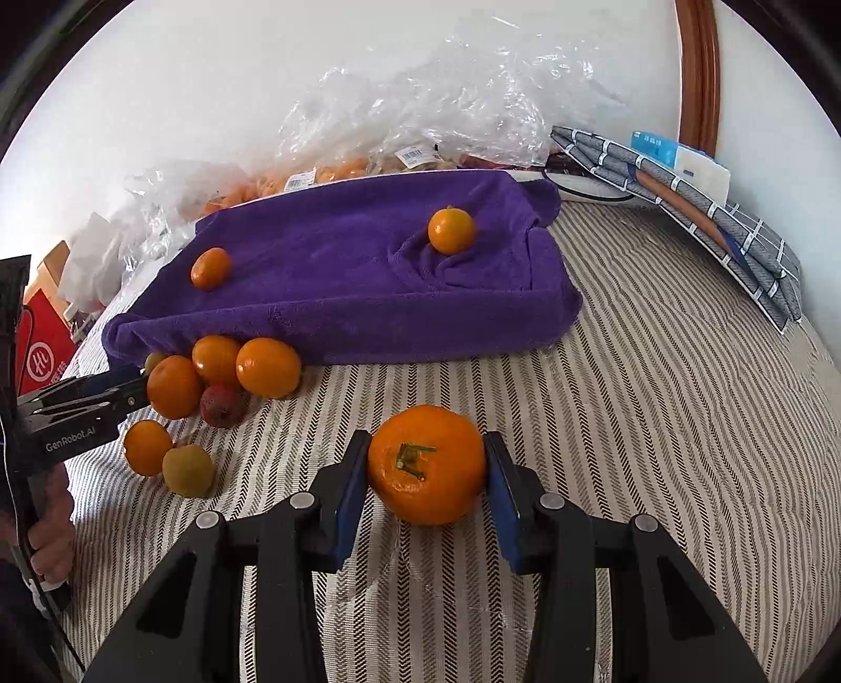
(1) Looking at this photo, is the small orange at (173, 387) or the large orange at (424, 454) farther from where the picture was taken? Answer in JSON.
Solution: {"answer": "small orange"}
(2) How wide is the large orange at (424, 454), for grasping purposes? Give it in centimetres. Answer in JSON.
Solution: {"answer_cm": 3.7}
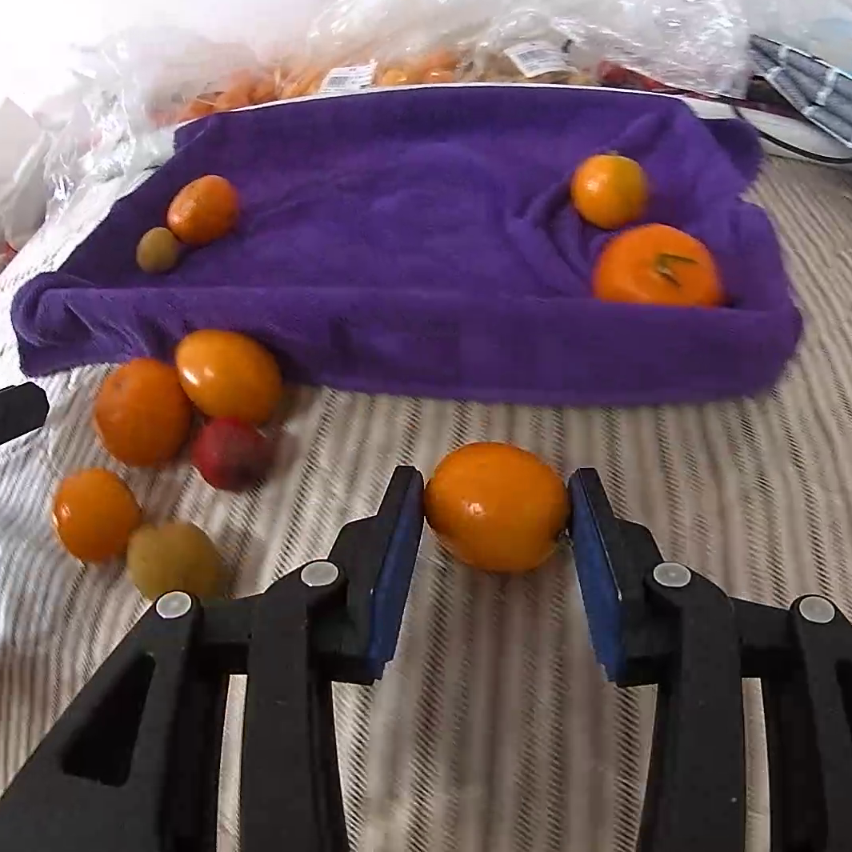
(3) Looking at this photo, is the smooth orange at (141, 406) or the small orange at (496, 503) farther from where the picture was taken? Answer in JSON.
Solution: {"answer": "smooth orange"}
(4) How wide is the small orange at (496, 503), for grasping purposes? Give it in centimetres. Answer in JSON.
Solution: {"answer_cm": 3.2}
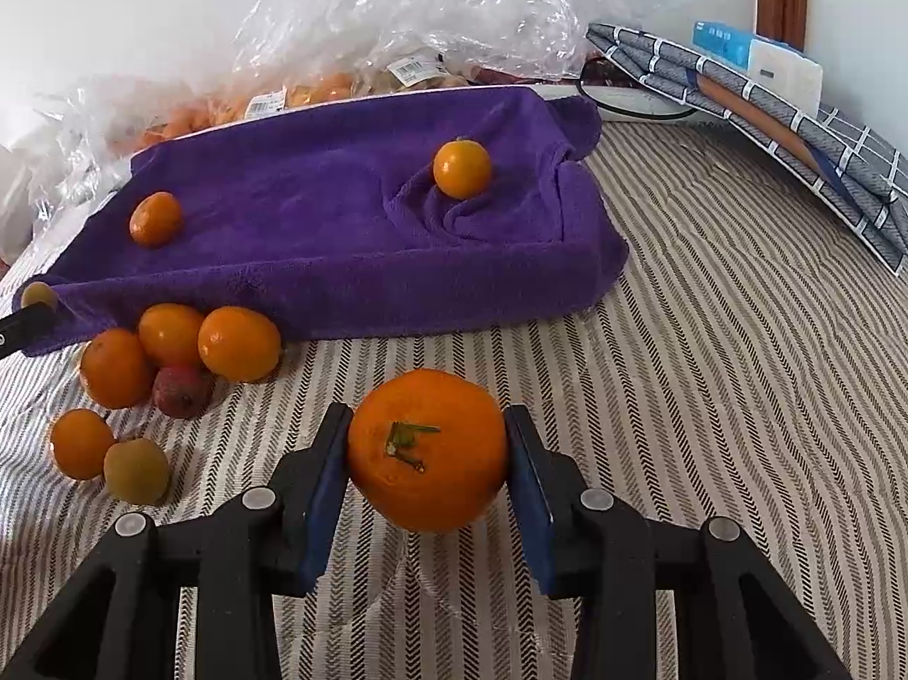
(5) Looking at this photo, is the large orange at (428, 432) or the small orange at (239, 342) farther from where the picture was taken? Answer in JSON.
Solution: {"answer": "small orange"}
